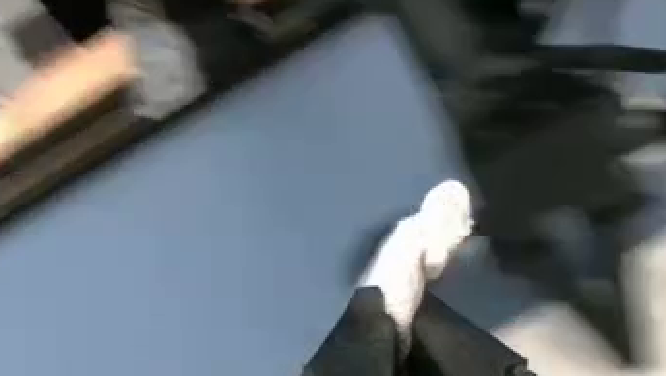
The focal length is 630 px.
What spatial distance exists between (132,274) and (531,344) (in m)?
0.266

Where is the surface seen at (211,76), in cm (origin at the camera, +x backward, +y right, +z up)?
(-48.8, -9.3, 8.5)

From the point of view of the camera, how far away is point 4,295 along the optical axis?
1.526 feet

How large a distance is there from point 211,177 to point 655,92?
0.944ft

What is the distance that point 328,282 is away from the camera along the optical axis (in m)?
0.362

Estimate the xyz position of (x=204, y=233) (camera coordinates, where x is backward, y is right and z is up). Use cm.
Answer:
(-42.2, -8.6, -3.1)

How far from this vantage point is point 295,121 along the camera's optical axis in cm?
45.0

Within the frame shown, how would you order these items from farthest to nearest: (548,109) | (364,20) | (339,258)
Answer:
1. (364,20)
2. (339,258)
3. (548,109)

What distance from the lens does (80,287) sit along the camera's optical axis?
43.8 cm

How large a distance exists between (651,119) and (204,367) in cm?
26.7

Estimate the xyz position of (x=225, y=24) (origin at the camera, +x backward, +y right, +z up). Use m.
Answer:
(-0.473, -0.080, 0.121)

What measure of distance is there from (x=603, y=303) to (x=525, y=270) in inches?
1.54

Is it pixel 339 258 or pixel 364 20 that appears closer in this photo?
pixel 339 258

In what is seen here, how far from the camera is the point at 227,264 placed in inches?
15.70

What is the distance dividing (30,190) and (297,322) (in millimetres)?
275

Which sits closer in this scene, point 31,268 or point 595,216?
point 595,216

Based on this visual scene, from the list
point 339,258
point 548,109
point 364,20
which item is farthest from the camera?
point 364,20

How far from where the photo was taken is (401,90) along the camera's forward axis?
1.401ft

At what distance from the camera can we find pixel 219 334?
37.1 cm

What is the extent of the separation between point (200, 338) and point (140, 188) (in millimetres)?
148

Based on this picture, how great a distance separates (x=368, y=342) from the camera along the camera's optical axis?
0.081 metres

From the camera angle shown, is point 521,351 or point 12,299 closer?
point 521,351

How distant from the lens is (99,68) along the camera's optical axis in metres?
0.568
